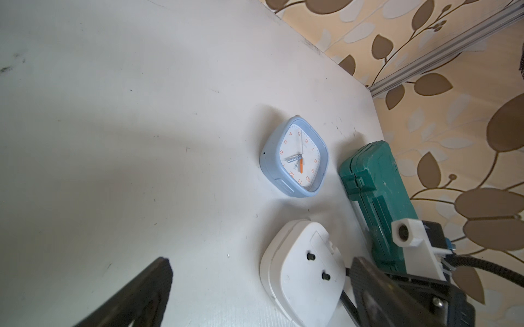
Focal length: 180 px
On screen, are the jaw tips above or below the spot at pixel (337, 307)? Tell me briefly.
The jaw tips appear above the spot at pixel (337, 307) in the image.
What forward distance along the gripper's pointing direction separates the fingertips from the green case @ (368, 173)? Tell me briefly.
226 mm or so.
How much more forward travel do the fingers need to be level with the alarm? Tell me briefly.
Around 161 mm forward.
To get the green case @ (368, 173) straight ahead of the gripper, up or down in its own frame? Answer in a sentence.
Move down.
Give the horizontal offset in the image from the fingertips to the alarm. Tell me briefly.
Probably 43 mm right.
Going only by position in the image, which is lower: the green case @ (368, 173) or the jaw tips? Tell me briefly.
In the image, the jaw tips appear lower than the green case @ (368, 173).
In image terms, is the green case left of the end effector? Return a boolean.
false
